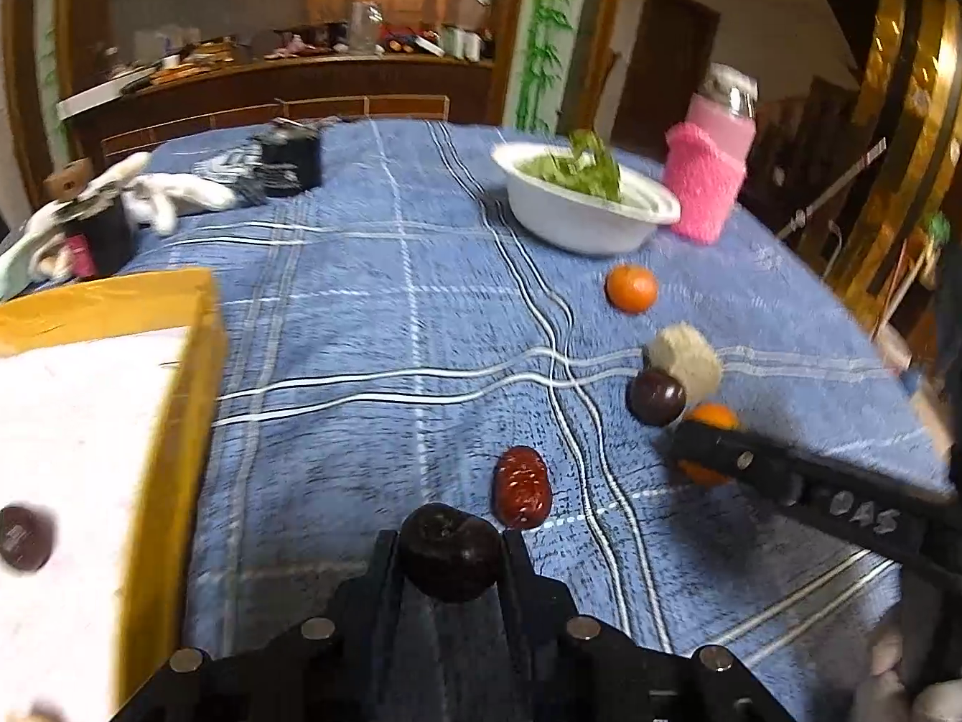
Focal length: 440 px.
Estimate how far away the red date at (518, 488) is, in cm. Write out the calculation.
Actual span ≈ 2.2 cm
Edges: (491, 488), (551, 488)
Span in pixels = 551 − 491 = 60 px
Depth = focal length × actual span ÷ span in pixels = 440 × 2.2 ÷ 60 = 16.1 cm
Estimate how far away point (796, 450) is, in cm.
9.9
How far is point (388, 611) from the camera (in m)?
0.09
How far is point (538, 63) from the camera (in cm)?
90.5
